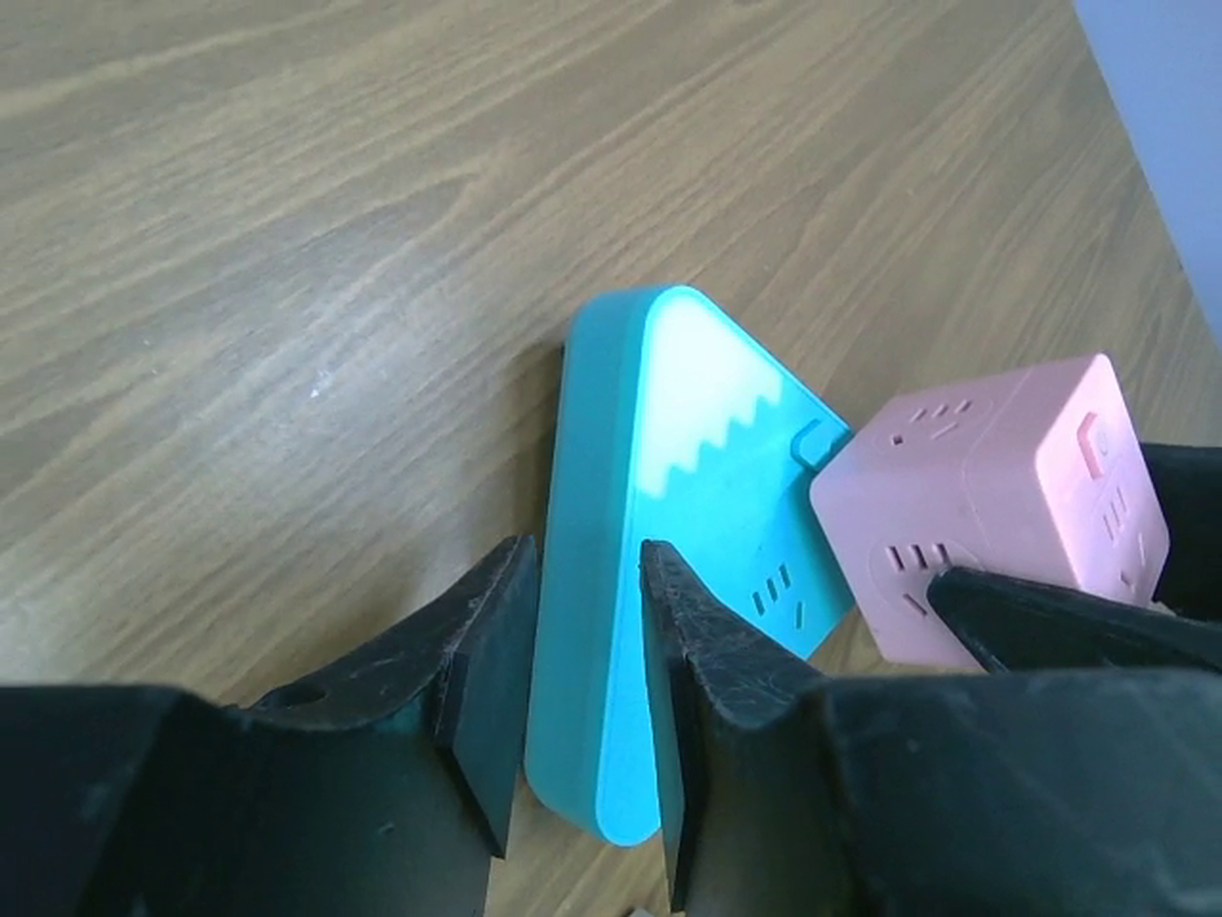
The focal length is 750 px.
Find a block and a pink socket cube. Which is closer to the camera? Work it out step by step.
Block: pixel (694, 440), depth ~ 18.0 cm
Pink socket cube: pixel (1012, 472), depth ~ 15.7 cm
Comparison: 15.7 < 18.0
Closer to the camera: pink socket cube
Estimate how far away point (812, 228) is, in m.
0.284
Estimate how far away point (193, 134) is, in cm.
16.8
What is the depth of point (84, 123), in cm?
15.7
